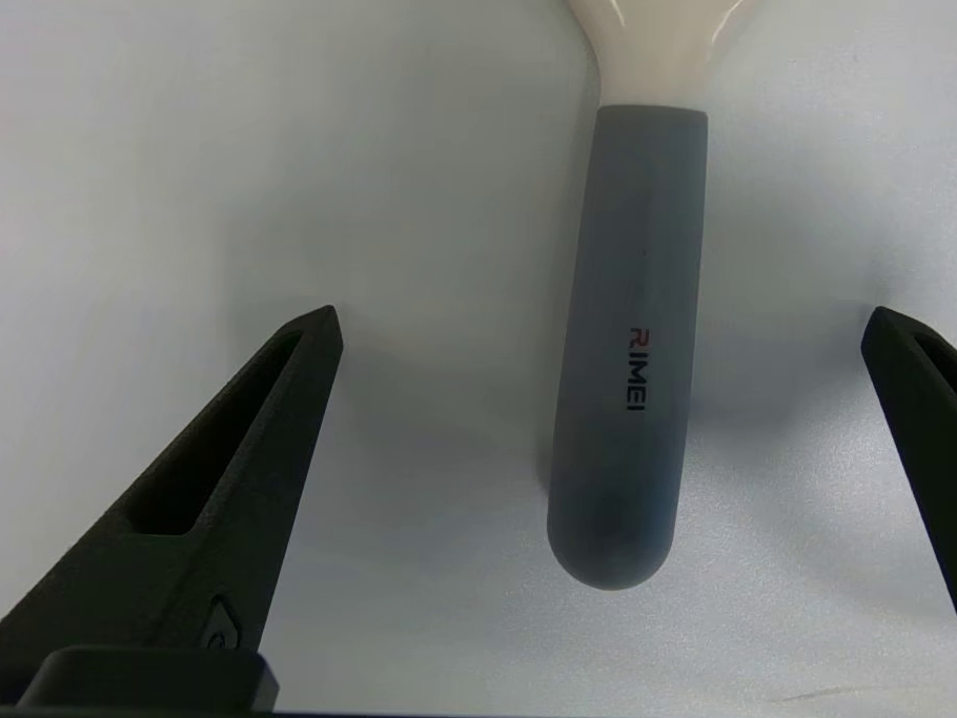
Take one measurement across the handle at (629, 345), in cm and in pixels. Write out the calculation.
True size ≈ 8.6 cm
Edge pixels: (603, 588), (655, 106)
Size in the image = sqrt((655 - 603)^2 + (588 - 106)^2) = 485 px
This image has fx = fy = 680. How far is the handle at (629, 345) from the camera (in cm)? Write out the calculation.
Distance = focal length * true size / size in the image = 680 * 8.6 / 485 = 12.1 cm
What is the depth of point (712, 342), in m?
0.145
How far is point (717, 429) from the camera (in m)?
0.148
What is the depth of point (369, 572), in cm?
15.5
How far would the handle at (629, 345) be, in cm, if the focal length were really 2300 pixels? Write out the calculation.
Distance = focal length * true size / size in the image = 2300 * 8.6 / 485 = 40.8 cm
